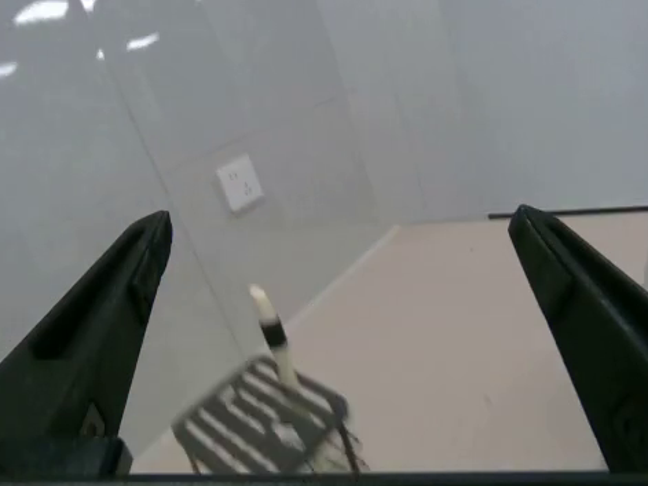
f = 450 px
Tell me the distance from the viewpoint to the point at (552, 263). 10.8 centimeters
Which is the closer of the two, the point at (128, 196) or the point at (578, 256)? The point at (578, 256)
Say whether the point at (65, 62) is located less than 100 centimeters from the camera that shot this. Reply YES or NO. YES
